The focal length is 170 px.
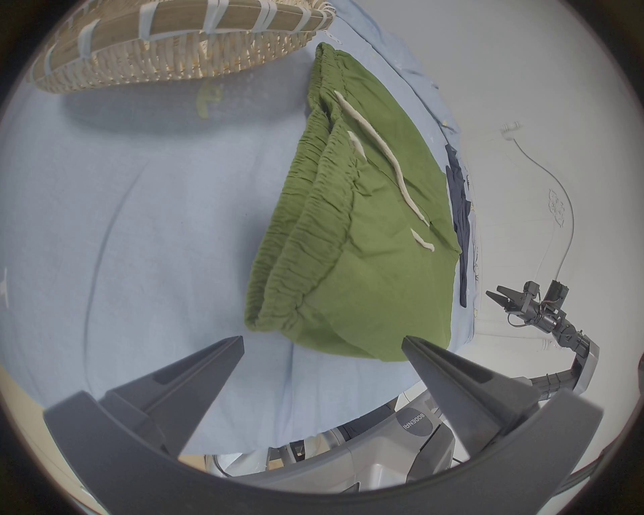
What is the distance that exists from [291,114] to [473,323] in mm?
1113

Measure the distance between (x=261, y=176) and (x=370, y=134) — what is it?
130 mm

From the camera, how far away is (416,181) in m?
0.22

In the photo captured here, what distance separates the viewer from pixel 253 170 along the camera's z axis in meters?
0.11

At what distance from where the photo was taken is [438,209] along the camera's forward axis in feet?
0.85

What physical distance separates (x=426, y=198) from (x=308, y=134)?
0.686 ft

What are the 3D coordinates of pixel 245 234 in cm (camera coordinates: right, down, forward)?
(-5.1, -1.5, 10.9)

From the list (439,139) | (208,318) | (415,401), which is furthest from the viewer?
(439,139)

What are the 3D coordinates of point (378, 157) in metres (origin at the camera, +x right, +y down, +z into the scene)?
(0.065, -0.116, 0.179)

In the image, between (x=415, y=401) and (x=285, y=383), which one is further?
(x=415, y=401)

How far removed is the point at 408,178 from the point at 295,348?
0.24 meters

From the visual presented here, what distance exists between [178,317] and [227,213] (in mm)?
71

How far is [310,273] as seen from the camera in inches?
3.92

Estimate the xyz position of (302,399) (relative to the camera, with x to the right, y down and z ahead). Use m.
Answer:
(-0.017, 0.121, 0.121)

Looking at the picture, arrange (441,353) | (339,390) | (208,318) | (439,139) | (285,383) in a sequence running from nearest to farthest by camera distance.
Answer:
(441,353) < (208,318) < (285,383) < (339,390) < (439,139)

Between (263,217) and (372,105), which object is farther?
(372,105)

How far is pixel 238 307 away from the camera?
10.3 cm

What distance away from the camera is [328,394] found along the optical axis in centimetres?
13.8

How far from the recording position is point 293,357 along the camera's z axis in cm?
12.2

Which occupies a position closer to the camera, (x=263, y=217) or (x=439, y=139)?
(x=263, y=217)

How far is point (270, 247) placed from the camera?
3.87 inches

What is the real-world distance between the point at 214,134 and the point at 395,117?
21.3 centimetres

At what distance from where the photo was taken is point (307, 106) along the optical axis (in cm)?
14.6
